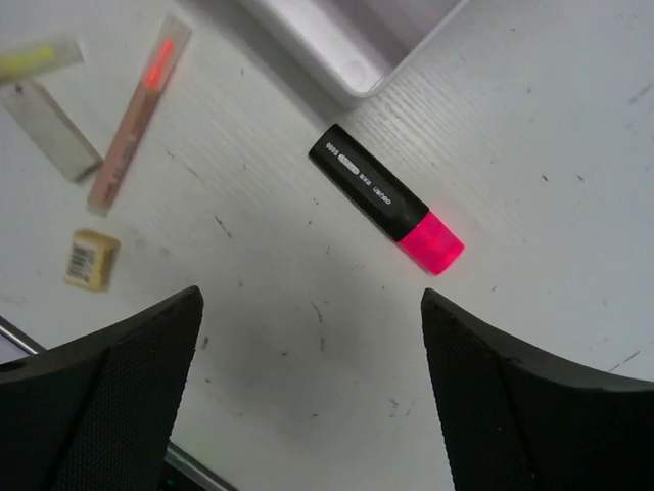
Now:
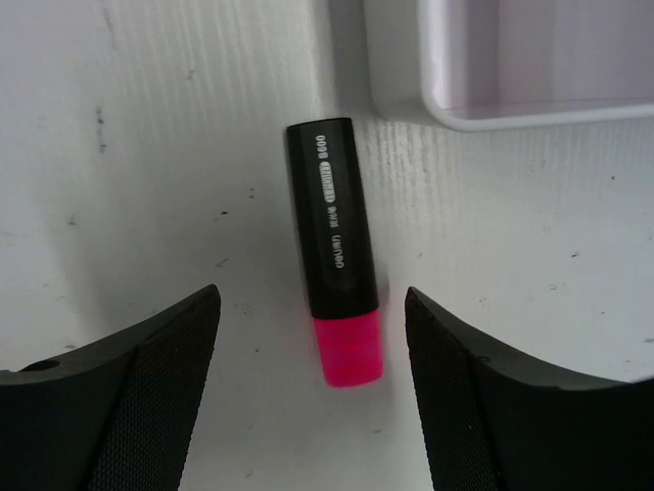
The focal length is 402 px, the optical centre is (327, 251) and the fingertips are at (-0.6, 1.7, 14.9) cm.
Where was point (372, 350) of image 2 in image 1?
[444, 237]
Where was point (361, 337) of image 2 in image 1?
[430, 233]
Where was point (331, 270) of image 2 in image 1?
[385, 207]
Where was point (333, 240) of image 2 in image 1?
[375, 191]
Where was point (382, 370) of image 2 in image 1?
[462, 244]
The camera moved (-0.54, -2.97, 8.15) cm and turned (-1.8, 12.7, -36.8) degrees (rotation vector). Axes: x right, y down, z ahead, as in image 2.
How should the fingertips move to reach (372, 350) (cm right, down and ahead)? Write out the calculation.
Match in image 1: (444, 237)
Lens distortion: small
Corrected for the turn = (444, 237) rotated by (1.8, -12.7, 36.8) degrees = (347, 269)
Disparity in y = 269 − 350 = -81 px
Pixels from centre = 269 − 251 = 18 px
Depth = (focal length × move down − pixels from centre × move ahead) / disparity = (402 × (-2.97) − 18 × 8.15) / (-81) = (-1193.94 − 146.7) / (-81) = -1340.64 / (-81) = 16.6 cm
Right of the camera = (x − centre x) × depth / focal length = (372 − 327) × 16.6 / 402 = 1.9 cm
Down from the camera = (y − centre y) × depth / focal length = (350 − 251) × 16.6 / 402 = 4.1 cm
From the fingertips = (right, down, depth) − fingertips = (1.9, 4.1, 16.6) − (-0.6, 1.7, 14.9) = (2.5, 2.4, 1.7) cm
Would the fingertips close on that exact spot? no
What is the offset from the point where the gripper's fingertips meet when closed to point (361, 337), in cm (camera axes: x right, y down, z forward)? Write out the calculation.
Match in image 1: (430, 233)
Lens distortion: small
Corrected for the turn = (430, 233) rotated by (1.8, -12.7, 36.8) degrees = (339, 258)
Disparity in y = 258 − 337 = -79 px
Pixels from centre = 258 − 251 = 7 px
Depth = (focal length × move down − pixels from centre × move ahead) / disparity = (402 × (-2.97) − 7 × 8.15) / (-79) = (-1193.94 − 57.05) / (-79) = -1250.99 / (-79) = 15.8 cm
Right of the camera = (x − centre x) × depth / focal length = (361 − 327) × 15.8 / 402 = 1.3 cm
Down from the camera = (y − centre y) × depth / focal length = (337 − 251) × 15.8 / 402 = 3.4 cm
From the fingertips = (right, down, depth) − fingertips = (1.3, 3.4, 15.8) − (-0.6, 1.7, 14.9) = (1.9, 1.7, 0.9) cm
Would the fingertips close on that exact spot? maybe
